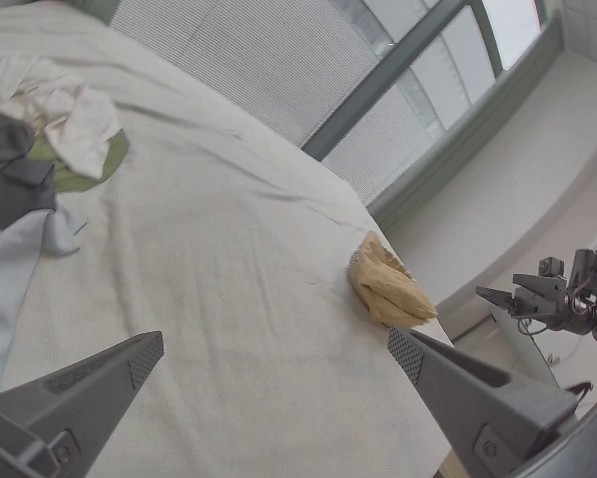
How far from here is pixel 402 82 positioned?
1.268 meters

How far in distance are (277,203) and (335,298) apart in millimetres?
270

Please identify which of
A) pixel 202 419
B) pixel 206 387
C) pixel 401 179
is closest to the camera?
pixel 202 419

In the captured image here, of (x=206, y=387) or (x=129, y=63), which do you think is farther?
(x=129, y=63)

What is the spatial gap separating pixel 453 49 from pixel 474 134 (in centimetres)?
70.8

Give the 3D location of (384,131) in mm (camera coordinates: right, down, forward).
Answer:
(597, -710, 1509)

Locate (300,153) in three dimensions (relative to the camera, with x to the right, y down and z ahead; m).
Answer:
(0.015, -0.445, 1.228)

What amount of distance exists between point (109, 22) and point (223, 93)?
64.6 cm

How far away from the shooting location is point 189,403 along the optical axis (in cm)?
19.6

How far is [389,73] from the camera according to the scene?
1.182 m

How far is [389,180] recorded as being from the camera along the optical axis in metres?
1.871

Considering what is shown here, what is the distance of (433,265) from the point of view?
1.871m

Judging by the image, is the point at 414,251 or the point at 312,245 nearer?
the point at 312,245

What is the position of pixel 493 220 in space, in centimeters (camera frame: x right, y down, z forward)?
(152.0, -10.2, 162.3)

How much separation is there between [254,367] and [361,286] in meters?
0.288

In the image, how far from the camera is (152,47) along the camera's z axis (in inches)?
30.08

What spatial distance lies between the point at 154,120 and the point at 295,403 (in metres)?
0.577

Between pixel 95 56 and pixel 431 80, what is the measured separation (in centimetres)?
179.1

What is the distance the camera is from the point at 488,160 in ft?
5.477

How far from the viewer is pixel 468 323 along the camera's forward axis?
2075mm

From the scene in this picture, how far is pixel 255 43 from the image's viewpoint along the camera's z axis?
94.8cm

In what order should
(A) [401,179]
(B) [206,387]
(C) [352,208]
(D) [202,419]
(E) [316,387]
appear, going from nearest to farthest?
(D) [202,419] → (B) [206,387] → (E) [316,387] → (C) [352,208] → (A) [401,179]

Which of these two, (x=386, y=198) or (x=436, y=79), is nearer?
(x=436, y=79)
